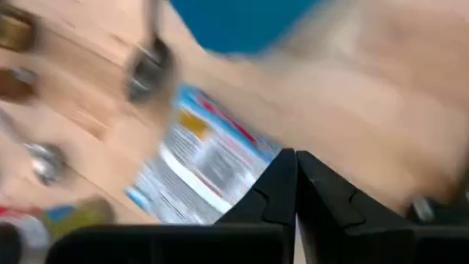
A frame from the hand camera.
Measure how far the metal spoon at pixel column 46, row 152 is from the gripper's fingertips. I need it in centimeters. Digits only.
32.6
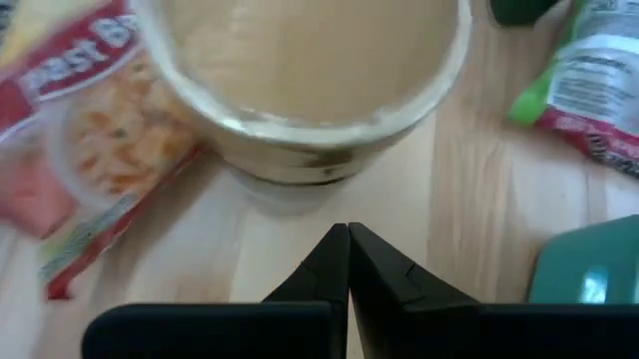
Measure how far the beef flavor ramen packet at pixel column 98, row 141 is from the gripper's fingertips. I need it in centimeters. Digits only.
9.3
